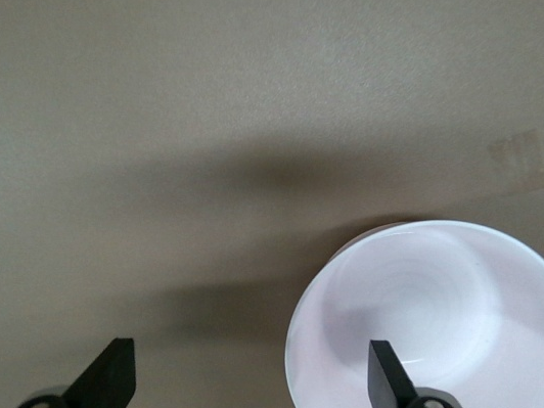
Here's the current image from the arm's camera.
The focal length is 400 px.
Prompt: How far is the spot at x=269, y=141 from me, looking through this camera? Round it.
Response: ~19 cm.

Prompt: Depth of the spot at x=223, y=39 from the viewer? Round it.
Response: ~19 cm.

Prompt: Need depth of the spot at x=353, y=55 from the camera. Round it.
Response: ~18 cm.

